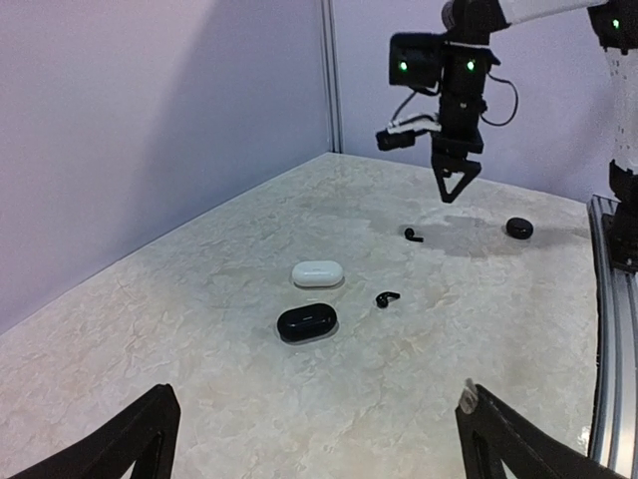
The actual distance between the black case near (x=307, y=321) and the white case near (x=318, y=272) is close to 90 millimetres.
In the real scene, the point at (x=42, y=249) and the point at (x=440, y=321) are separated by 605 millimetres, point to point.
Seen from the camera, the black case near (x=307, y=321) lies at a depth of 360 millimetres.
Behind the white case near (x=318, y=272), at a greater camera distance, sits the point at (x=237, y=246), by 113 millimetres.
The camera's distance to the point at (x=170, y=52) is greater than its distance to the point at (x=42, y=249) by 98 millimetres.
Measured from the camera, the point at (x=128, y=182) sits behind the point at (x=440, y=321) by 176 millimetres.
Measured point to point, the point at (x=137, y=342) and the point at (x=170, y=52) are 505 millimetres apart.
